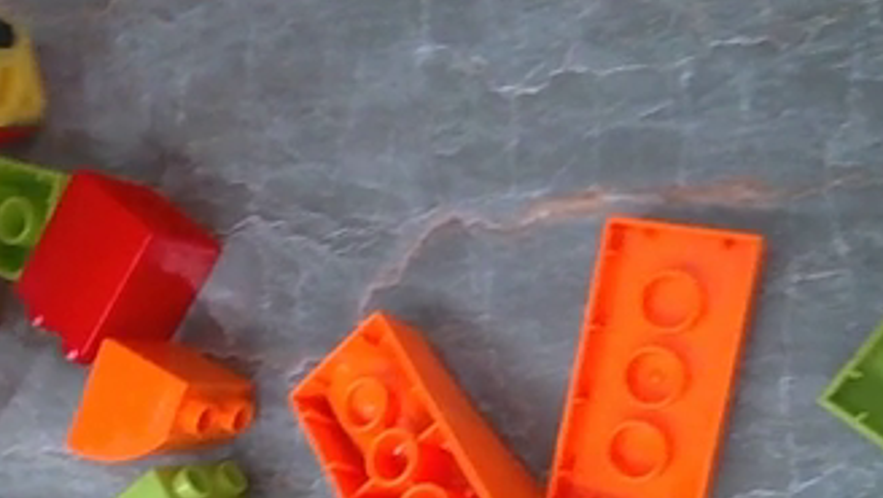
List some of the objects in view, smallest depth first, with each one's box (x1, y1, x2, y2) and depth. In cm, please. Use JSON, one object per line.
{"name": "orange toy block", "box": [67, 339, 256, 463], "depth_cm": 26.2}
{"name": "red toy block", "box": [13, 172, 221, 363], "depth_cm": 26.5}

